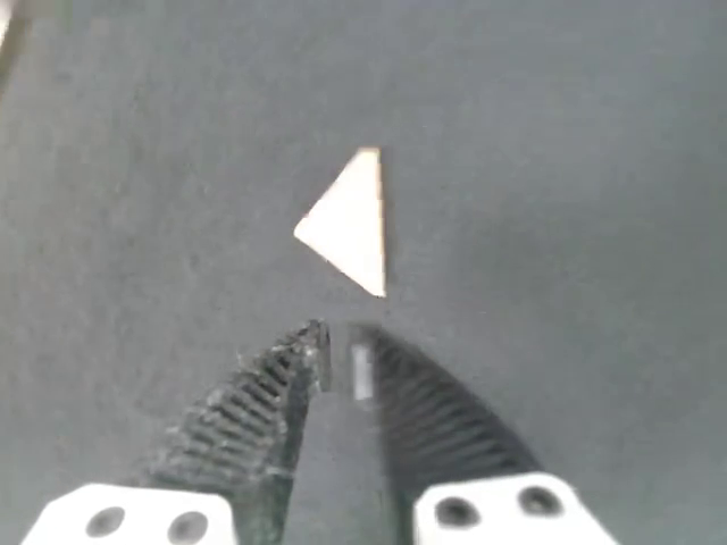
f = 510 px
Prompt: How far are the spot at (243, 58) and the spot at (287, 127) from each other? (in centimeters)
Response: 2.3 centimeters

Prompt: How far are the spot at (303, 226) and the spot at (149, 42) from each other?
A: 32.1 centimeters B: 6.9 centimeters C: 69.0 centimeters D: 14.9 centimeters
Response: B: 6.9 centimeters

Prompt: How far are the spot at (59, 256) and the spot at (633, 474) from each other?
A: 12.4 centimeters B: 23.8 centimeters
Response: B: 23.8 centimeters

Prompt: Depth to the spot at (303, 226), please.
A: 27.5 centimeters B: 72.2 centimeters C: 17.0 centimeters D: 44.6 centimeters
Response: C: 17.0 centimeters

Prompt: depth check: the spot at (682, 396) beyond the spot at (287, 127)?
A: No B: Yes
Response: B: Yes

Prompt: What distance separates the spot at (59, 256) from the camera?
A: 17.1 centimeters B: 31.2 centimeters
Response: A: 17.1 centimeters

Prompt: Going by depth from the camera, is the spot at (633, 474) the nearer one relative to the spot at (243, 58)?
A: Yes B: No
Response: B: No

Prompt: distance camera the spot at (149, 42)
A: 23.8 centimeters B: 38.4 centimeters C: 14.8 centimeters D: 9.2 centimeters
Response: C: 14.8 centimeters

